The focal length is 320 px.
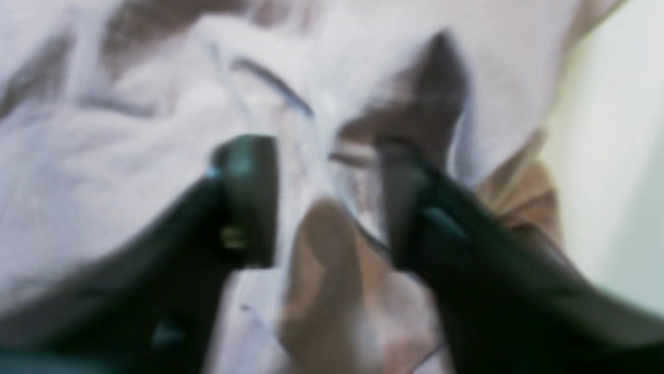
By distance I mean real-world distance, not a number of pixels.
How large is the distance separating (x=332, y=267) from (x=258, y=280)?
0.03 m

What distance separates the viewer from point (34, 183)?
0.17 meters

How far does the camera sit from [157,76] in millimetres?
174

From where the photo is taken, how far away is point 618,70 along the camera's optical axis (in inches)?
6.26

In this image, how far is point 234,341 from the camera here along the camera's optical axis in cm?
13.8

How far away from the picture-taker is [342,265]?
0.460 ft

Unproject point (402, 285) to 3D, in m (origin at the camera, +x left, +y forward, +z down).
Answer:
(-0.031, 0.138, 0.042)

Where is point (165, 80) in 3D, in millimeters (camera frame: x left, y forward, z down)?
(93, 173, -59)

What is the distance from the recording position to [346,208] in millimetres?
144

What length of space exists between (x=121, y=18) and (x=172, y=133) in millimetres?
77

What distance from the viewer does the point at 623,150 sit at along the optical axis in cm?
15.2

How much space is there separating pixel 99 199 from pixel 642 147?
0.27m

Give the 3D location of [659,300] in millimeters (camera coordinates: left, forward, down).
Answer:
(-146, 140, 51)

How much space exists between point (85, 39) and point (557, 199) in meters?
0.27

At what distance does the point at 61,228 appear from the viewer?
0.532 feet

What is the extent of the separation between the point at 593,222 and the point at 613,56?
0.09 metres

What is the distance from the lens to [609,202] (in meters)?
0.15

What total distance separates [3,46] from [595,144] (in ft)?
1.09
